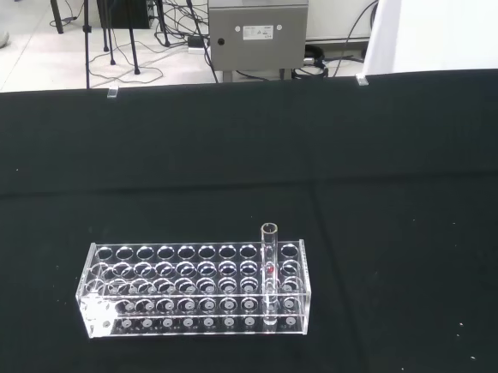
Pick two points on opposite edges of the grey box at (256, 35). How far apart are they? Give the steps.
Physical size ≈ 36.0 cm
Endpoints: (210, 35), (305, 35)
Size in the image = 305 - 210 = 95 px
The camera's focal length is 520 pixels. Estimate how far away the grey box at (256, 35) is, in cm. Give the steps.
Distance = focal length * physical size / size in the image = 520 * 36.0 / 95 = 197.1 cm
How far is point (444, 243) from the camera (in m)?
0.700
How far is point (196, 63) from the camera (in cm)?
258.0
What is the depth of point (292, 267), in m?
0.613
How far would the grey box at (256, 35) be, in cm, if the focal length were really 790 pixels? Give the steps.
Distance = focal length * physical size / size in the image = 790 * 36.0 / 95 = 299.4 cm
